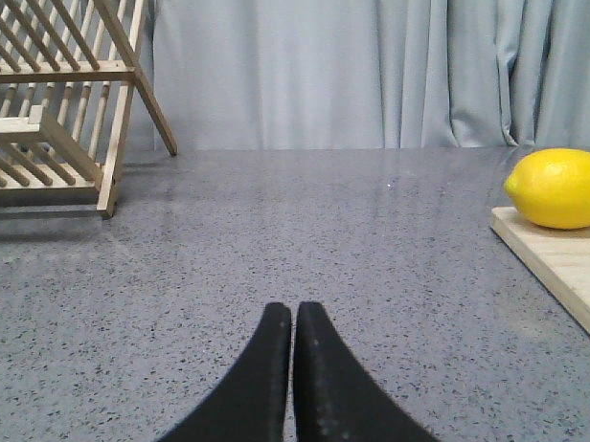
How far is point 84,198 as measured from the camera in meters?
0.504

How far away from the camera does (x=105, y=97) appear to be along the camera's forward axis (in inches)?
21.80

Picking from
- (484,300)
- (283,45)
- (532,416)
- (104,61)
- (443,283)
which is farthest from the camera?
(283,45)

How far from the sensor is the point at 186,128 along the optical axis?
0.763m

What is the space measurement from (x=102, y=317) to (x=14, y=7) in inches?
13.00

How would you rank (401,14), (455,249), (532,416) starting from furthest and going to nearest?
(401,14)
(455,249)
(532,416)

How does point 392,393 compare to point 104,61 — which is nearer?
point 392,393

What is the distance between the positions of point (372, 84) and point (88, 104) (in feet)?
1.346

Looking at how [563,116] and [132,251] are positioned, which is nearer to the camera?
[132,251]

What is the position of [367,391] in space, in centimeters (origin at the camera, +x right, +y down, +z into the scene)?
(1.1, 2.7, 7.5)

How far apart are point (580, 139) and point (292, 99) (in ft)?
1.529

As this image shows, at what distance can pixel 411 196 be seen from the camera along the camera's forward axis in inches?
20.93

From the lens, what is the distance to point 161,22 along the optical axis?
27.33 inches

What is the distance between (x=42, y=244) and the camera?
0.434m

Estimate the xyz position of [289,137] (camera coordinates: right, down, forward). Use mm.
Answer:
(-9, -139, 776)

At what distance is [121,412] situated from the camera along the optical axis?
239 mm

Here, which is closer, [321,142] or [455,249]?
[455,249]

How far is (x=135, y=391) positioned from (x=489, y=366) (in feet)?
0.624

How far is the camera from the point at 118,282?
0.362m

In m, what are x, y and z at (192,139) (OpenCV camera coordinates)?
(-0.169, -0.134, 0.770)

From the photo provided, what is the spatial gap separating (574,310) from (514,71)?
515 millimetres

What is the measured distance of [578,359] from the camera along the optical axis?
0.876 ft

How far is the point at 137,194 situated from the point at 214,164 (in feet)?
0.514
